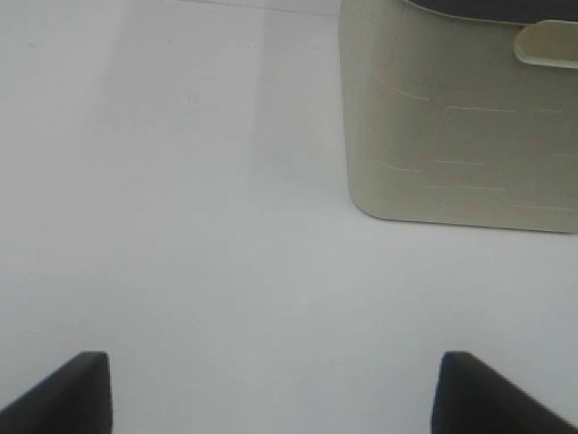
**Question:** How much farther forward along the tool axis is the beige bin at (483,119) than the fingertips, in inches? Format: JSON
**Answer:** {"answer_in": 9.2}

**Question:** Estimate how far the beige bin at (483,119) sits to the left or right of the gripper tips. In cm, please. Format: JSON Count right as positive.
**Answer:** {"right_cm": 12.7}

